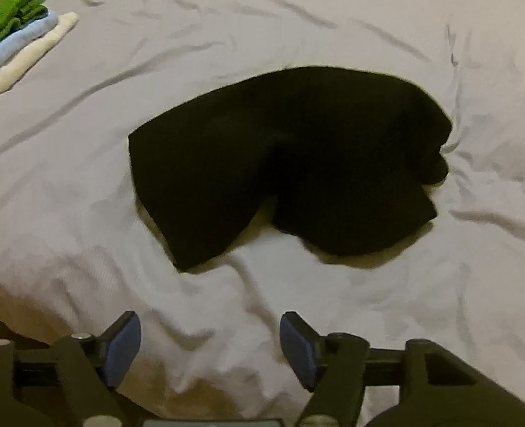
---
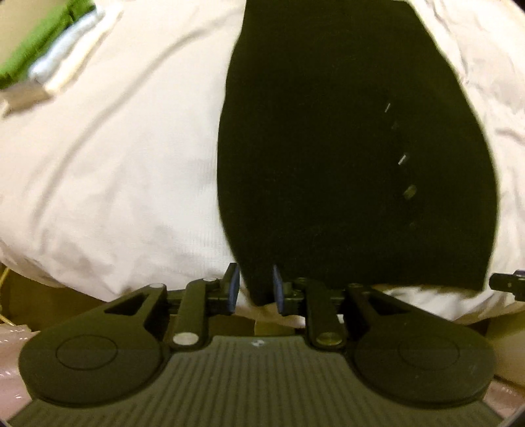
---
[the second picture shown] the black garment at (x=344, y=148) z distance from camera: 23.7 cm
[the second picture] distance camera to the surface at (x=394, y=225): 21.7 cm
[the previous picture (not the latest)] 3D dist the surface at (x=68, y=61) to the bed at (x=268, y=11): 43.5 cm
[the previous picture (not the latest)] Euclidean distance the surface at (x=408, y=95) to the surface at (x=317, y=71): 13.4 cm
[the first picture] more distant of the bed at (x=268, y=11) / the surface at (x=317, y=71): the bed at (x=268, y=11)
